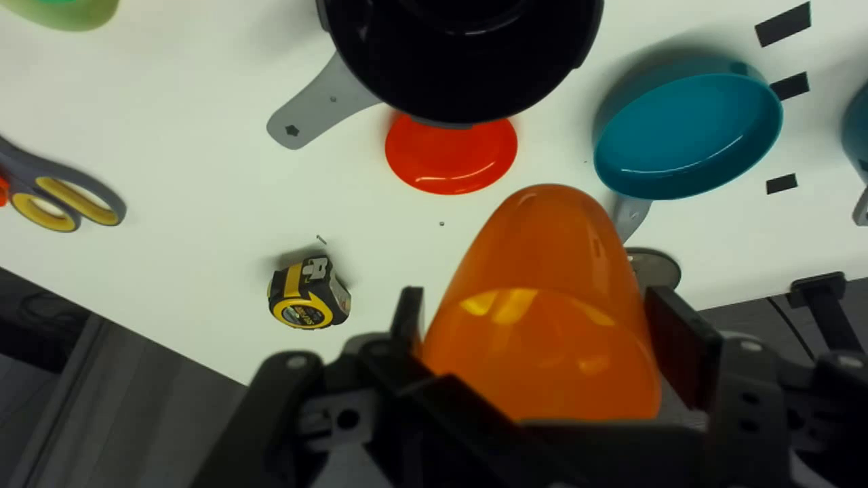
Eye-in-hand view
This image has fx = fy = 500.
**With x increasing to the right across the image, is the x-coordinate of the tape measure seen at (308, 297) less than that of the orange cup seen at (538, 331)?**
yes

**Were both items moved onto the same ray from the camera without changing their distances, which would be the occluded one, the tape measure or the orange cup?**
the tape measure

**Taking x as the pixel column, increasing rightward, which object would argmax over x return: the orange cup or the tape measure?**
the orange cup

